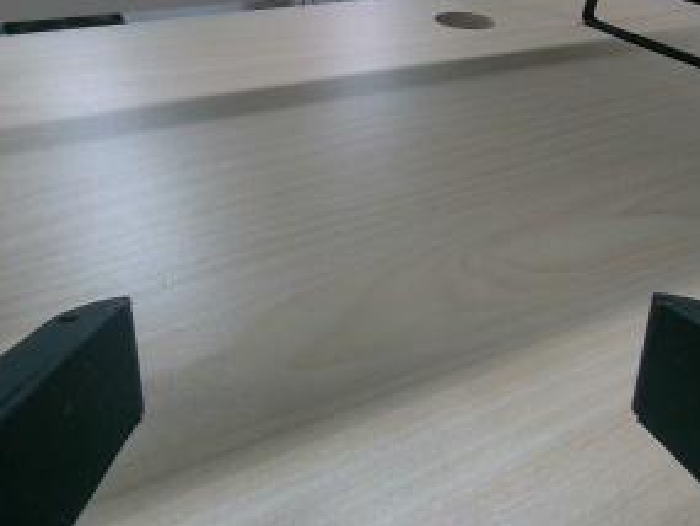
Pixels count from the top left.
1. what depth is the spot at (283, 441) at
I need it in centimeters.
11.0 cm
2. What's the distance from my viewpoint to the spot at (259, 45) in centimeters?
31.7 cm
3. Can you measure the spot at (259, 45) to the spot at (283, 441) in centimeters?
26.8 cm
